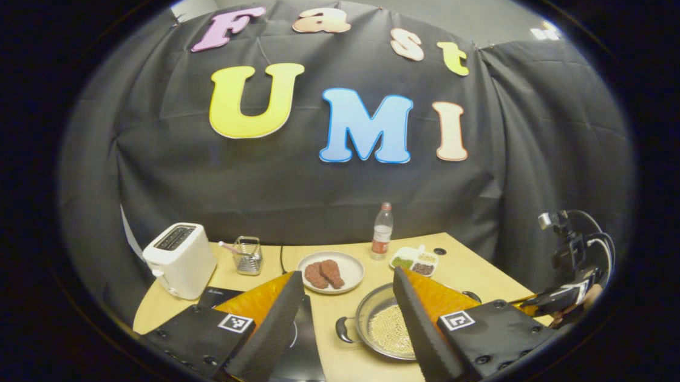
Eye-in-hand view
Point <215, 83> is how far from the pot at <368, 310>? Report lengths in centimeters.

around 92.4 cm

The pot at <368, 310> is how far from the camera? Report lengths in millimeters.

around 354 mm

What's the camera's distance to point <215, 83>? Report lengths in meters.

around 0.497 m

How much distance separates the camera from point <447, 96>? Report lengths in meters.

around 0.693 m

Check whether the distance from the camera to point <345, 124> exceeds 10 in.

yes

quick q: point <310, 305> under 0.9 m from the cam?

yes

